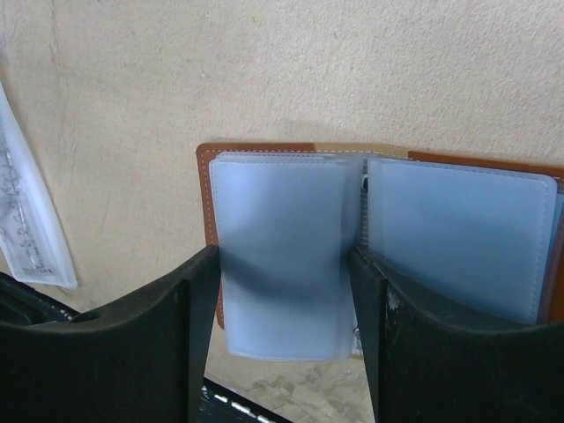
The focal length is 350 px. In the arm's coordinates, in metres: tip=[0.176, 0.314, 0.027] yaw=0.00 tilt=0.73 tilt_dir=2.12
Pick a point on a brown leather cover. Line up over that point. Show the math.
Brown leather cover: at (206, 152)
Where the gripper would land: (285, 252)
Error right in the image ≈ -0.048 m
Error up in the image ≈ 0.040 m
Image right, in the arm's axes = (cos(yaw), sin(yaw)) = (cos(0.00), sin(0.00)) = (1.000, 0.000)
Image up, in the arm's axes = (-sin(yaw), cos(yaw)) = (0.000, 1.000)
Move = error right × image right + error up × image up = -0.048 × (1.000, 0.000) + 0.040 × (0.000, 1.000) = (-0.048, 0.040) m
Target = tip + move = (0.176, 0.314) + (-0.048, 0.040) = (0.128, 0.354) m
Distance to move = √((-0.048)² + 0.040²) = 0.062 m
Lined up already (within 0.02 m)? 0.062 ≥ 0.02, so no
